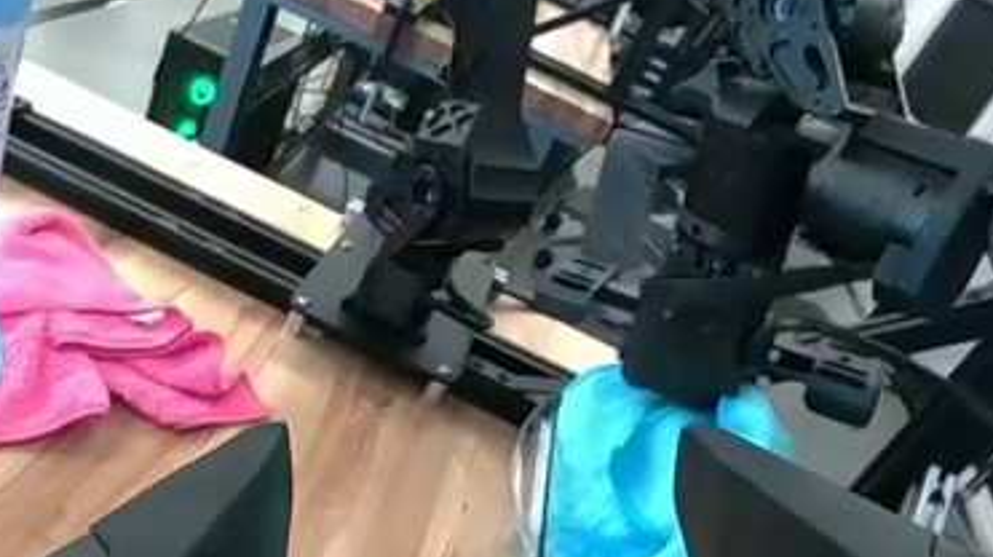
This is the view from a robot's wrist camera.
**Question:** fingers to the pink towel located at <103, 346> how far
**Answer:** 0.412 m

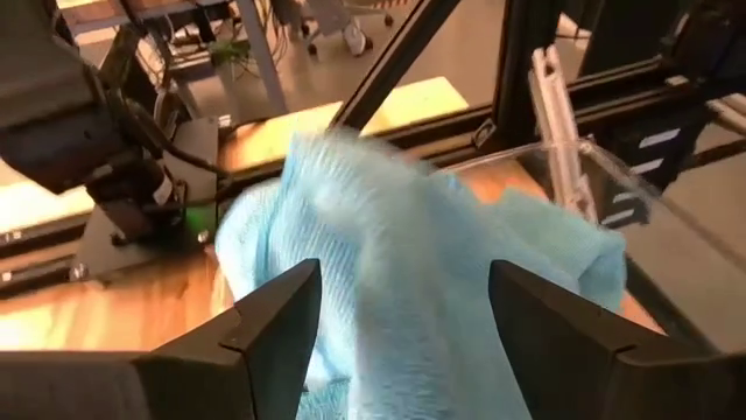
**Question:** fingers to the light blue towel located at <394, 345> how far
**Answer:** 0.036 m

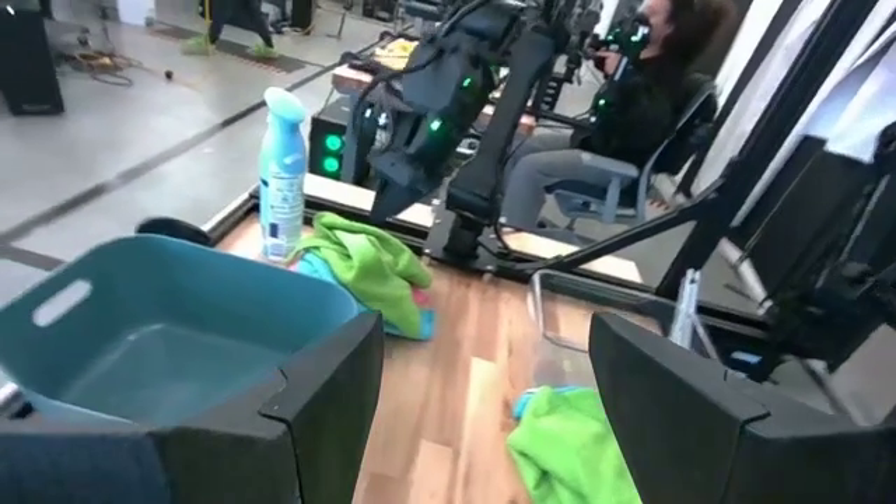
**Question:** fingers to the towel located at <562, 441> how far
**Answer:** 0.428 m

